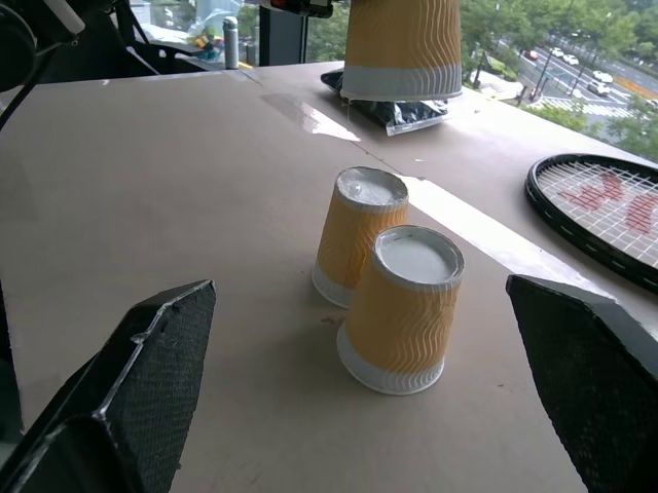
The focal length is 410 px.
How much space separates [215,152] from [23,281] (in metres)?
0.23

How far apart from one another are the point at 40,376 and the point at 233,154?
0.30 meters

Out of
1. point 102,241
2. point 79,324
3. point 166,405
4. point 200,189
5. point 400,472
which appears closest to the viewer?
point 166,405

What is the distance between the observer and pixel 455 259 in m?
0.23

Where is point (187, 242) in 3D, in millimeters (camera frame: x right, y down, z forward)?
(-113, -3, 334)

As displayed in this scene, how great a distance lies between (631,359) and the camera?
0.06 meters

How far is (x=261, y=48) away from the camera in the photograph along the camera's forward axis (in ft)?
4.00

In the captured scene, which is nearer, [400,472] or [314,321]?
[400,472]

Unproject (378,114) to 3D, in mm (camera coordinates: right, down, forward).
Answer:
(74, -178, 546)

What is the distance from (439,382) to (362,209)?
12.0 cm

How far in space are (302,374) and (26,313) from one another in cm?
18.5

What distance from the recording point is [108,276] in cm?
29.5

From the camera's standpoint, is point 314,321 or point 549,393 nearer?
point 549,393

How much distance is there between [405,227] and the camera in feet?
0.79

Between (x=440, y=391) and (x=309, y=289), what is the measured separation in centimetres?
11.6

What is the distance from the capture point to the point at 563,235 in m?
0.39

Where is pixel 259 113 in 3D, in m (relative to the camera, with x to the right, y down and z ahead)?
(-0.089, -0.184, 0.558)

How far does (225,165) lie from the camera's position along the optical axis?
1.429 feet

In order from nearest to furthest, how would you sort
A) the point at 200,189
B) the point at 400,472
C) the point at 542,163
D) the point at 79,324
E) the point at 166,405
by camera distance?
1. the point at 166,405
2. the point at 400,472
3. the point at 79,324
4. the point at 200,189
5. the point at 542,163

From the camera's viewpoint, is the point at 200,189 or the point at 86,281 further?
the point at 200,189

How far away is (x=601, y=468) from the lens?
0.221 ft

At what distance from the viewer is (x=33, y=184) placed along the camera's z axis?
1.213 feet

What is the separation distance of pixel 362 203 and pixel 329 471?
153 mm
